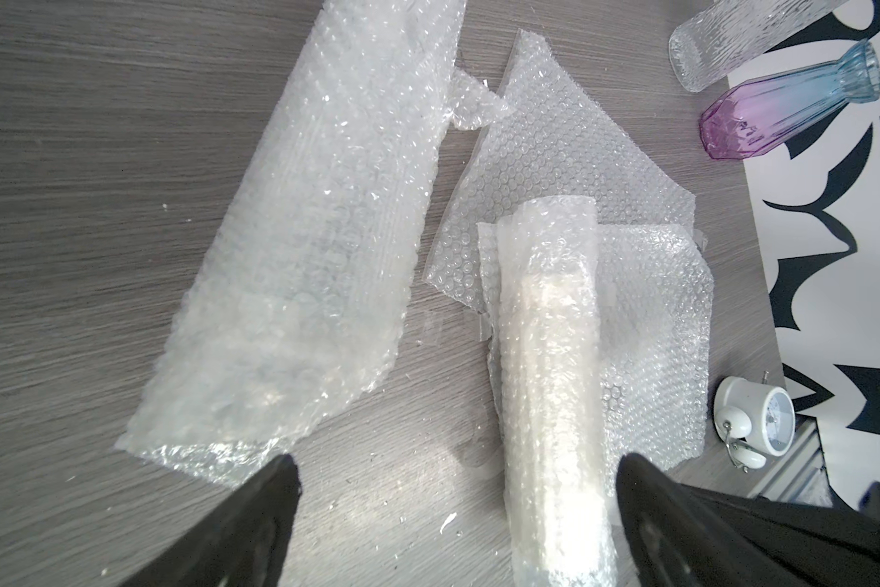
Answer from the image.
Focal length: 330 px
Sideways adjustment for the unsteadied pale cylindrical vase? right 0.069 meters
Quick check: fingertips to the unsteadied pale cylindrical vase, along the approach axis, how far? 0.101 meters
